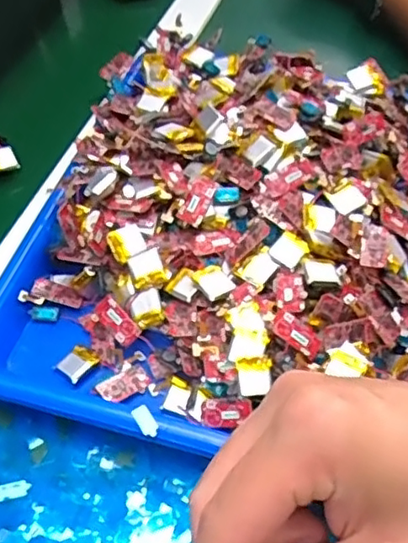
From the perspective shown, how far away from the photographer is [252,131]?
0.412m

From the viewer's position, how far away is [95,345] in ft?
1.194

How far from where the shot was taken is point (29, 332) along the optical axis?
1.232 feet

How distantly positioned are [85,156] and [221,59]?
161mm

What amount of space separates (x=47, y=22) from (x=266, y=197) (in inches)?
44.08

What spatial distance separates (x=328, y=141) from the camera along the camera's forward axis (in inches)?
16.11

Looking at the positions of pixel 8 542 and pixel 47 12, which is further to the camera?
pixel 47 12

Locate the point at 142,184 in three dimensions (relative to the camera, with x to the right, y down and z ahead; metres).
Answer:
(-0.037, -0.053, 0.384)

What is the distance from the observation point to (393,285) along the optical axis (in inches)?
13.87

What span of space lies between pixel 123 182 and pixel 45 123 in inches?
47.71

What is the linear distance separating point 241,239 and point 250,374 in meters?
0.088

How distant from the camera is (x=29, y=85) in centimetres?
145.5

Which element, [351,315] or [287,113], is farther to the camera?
[287,113]

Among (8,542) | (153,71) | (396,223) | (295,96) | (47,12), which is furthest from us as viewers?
(47,12)

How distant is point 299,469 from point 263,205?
0.231 meters

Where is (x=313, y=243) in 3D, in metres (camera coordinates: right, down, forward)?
(0.063, -0.016, 0.354)

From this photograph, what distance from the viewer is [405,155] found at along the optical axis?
425mm

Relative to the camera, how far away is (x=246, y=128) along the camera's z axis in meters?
0.413

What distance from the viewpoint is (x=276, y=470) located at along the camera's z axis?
17.2 centimetres

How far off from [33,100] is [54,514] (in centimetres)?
131.5

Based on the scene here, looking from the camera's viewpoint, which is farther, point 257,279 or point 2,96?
point 2,96

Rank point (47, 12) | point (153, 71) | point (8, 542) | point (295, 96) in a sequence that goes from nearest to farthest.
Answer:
1. point (8, 542)
2. point (295, 96)
3. point (153, 71)
4. point (47, 12)

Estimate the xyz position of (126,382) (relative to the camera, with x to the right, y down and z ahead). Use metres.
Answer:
(-0.044, 0.064, 0.349)
